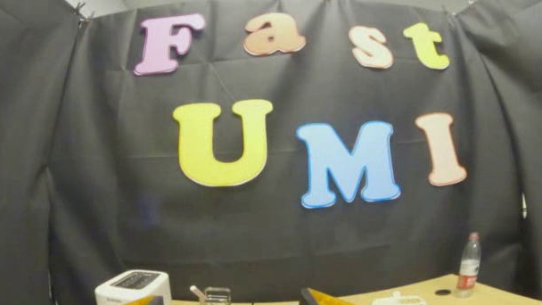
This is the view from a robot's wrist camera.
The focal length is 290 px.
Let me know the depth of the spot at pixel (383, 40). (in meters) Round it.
1.19
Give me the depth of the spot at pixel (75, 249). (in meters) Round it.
0.81
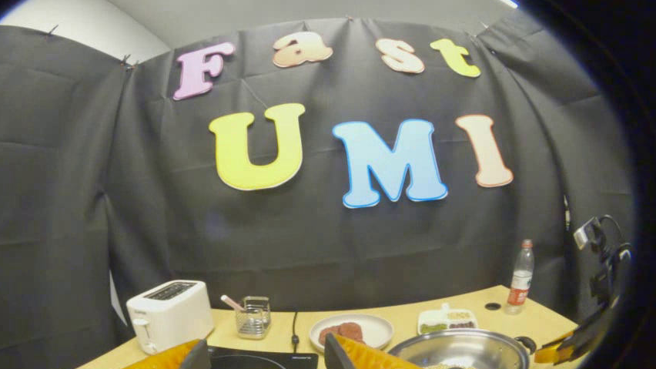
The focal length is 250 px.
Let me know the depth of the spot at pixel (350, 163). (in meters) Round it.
0.82
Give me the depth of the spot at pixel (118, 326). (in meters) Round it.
0.55
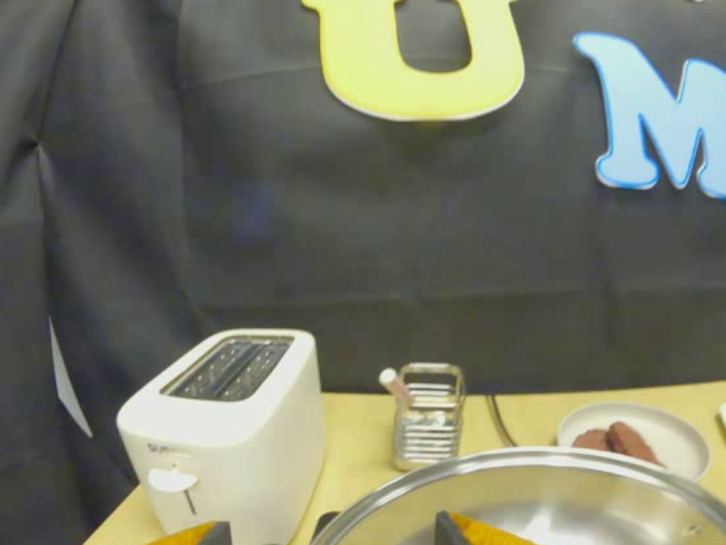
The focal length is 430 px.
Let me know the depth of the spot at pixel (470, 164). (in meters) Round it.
0.58
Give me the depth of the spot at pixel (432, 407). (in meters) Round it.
0.45
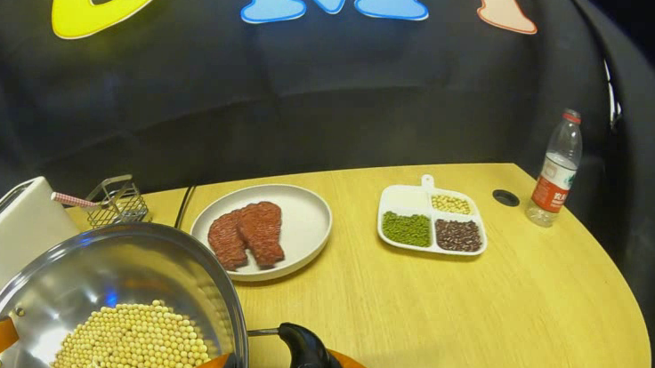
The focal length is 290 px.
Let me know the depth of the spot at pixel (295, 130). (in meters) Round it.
0.55
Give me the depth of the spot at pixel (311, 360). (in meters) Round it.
0.10
